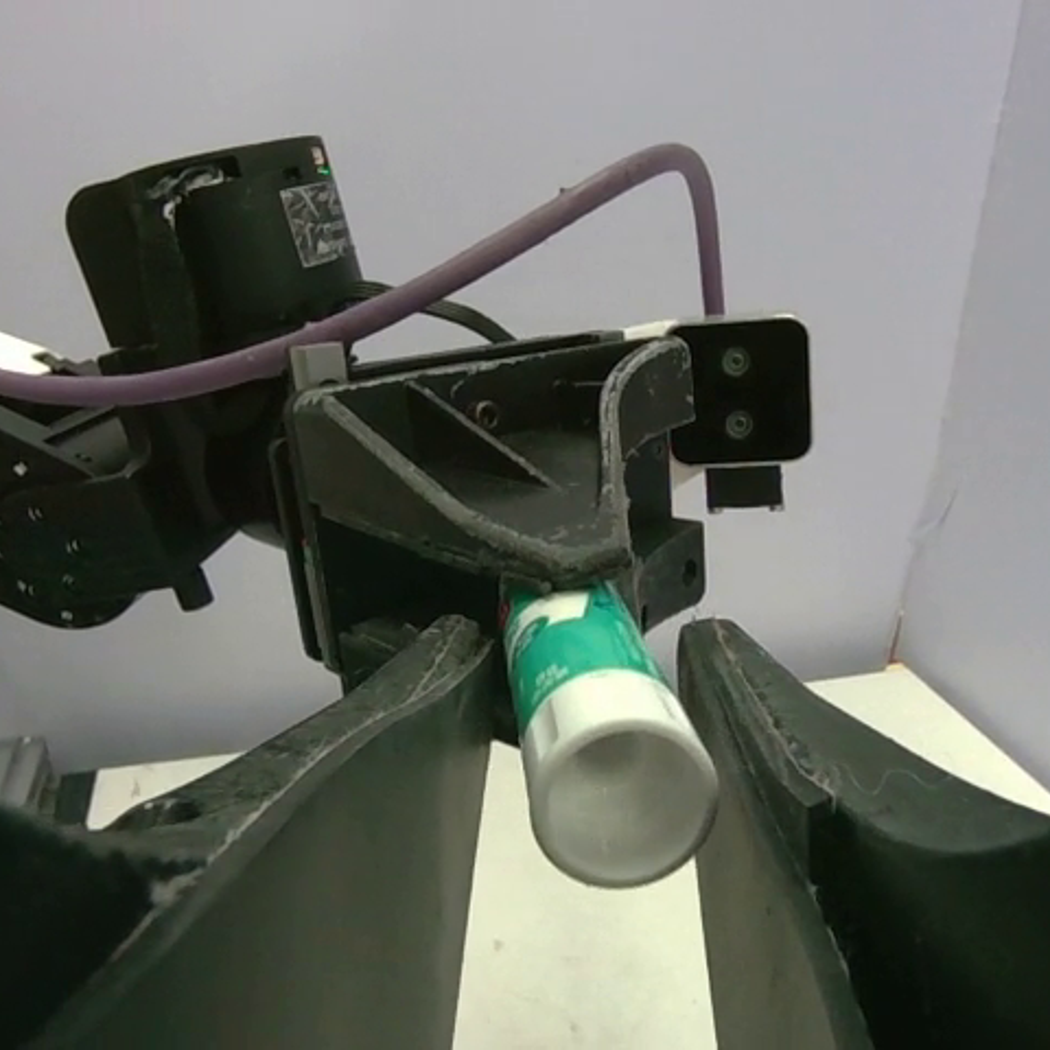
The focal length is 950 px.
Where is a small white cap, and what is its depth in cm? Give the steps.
Pixel: (613, 755)
Edge pixels: (606, 670), (636, 884)
Apparent size = sqrt((636 - 606)^2 + (884 - 670)^2) = 216 px
Real size ≈ 2.2 cm
Distance from the camera = focal length * real size / apparent size = 950 * 2.2 / 216 = 9.7 cm
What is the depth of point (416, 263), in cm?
65.8
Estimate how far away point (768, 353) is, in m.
0.267
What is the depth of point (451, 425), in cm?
18.2
